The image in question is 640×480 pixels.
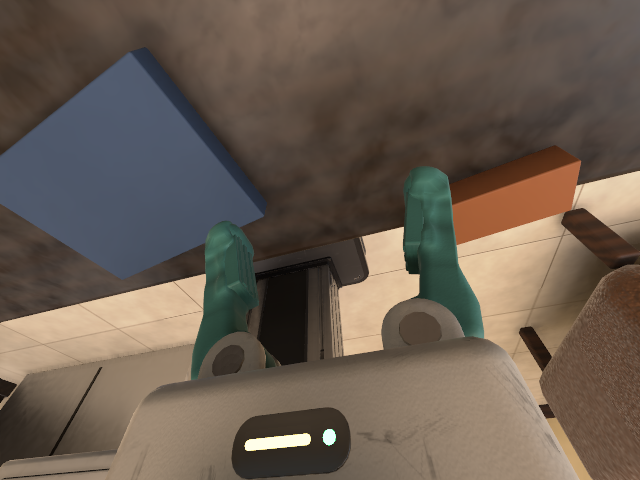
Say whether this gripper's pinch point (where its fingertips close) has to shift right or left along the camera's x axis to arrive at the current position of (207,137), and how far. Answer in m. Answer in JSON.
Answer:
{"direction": "left", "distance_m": 0.098}

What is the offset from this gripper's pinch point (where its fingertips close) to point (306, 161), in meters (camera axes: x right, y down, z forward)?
(-0.014, -0.066, 0.144)

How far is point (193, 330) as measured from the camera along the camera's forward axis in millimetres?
1380

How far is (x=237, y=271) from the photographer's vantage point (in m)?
0.099

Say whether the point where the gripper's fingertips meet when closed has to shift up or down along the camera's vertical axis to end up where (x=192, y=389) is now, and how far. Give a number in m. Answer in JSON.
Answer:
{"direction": "down", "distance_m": 0.041}

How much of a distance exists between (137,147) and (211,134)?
0.061 m

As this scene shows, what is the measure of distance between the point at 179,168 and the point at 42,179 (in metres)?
0.128

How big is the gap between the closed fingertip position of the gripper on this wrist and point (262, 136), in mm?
161

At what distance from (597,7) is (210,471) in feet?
1.087

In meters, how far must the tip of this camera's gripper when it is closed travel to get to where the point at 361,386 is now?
0.087

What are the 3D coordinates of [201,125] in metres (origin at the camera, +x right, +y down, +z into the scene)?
(-0.102, -0.099, 0.231)

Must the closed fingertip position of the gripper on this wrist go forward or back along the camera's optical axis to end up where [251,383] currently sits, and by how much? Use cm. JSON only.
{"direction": "back", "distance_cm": 7.3}

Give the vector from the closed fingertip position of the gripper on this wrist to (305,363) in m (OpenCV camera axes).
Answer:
(-0.003, 0.036, -0.071)

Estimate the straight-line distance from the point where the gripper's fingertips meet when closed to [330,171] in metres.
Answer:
0.163

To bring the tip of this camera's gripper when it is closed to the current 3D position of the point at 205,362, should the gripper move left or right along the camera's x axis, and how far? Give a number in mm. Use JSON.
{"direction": "left", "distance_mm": 32}

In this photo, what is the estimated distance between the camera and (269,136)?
24.9cm

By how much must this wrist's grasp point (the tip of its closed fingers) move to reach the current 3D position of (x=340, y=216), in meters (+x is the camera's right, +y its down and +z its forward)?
(0.023, -0.016, 0.191)

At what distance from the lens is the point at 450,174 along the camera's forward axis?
0.915ft

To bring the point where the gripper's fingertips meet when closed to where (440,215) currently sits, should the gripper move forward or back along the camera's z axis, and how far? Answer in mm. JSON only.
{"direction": "back", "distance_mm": 33}

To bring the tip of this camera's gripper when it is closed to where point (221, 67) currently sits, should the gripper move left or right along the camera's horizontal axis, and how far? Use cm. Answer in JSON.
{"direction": "left", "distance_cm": 7.8}
